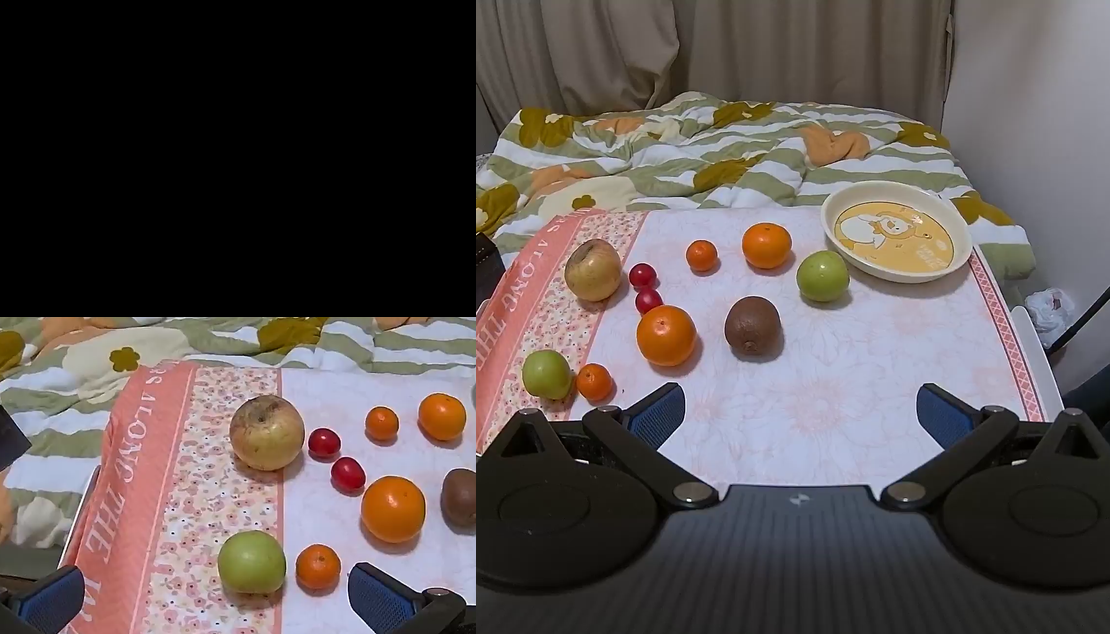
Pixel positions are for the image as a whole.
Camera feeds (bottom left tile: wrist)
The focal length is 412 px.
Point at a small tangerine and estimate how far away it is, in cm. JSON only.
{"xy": [319, 566], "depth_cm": 30.1}
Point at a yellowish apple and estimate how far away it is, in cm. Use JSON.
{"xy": [268, 433], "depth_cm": 36.2}
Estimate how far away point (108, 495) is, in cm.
36.4
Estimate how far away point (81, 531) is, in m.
0.324
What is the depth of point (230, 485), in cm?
39.5
